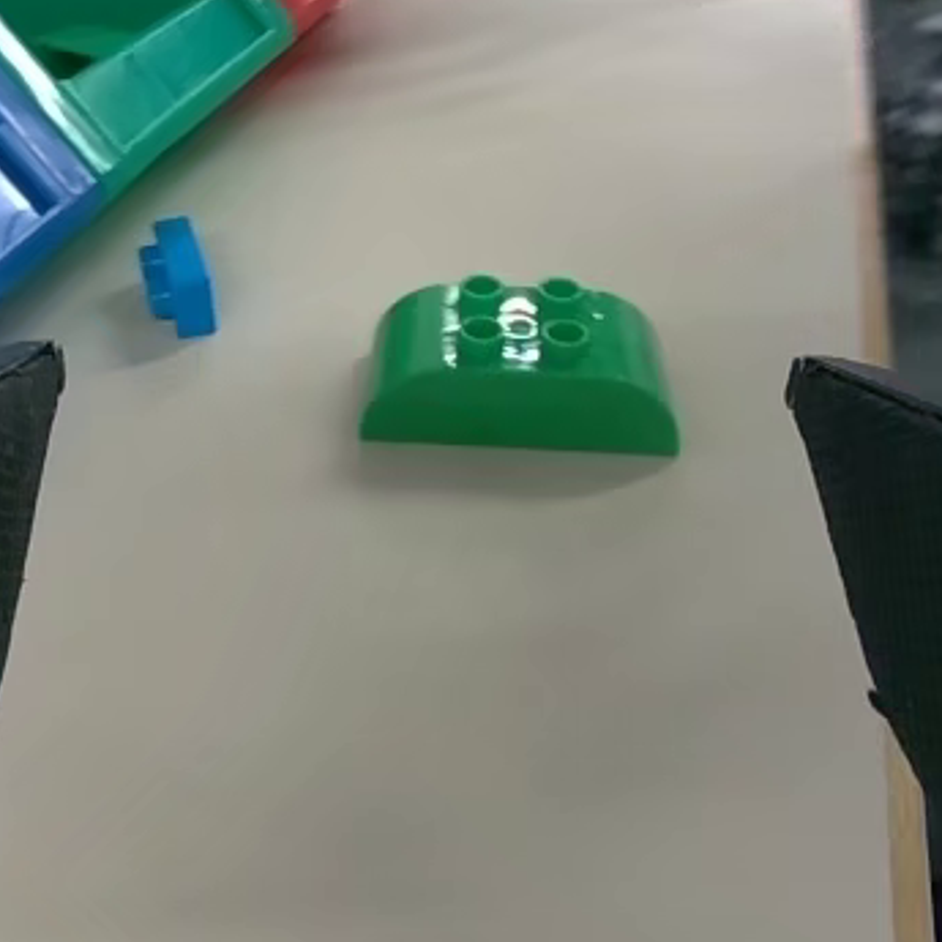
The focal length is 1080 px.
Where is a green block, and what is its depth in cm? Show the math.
Position in the image: (550, 367)
Edge pixels: (376, 355), (662, 370)
Apparent size = √((662 - 376)² + (370 - 355)²) = 286 px
True size ≈ 5.8 cm
Distance = focal length × true size / apparent size = 1080 × 5.8 / 286 = 21.9 cm
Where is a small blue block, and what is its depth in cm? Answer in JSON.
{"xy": [173, 266], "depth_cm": 25.3}
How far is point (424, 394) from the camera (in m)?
0.213
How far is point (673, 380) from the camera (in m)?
0.230
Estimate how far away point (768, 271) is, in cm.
26.5
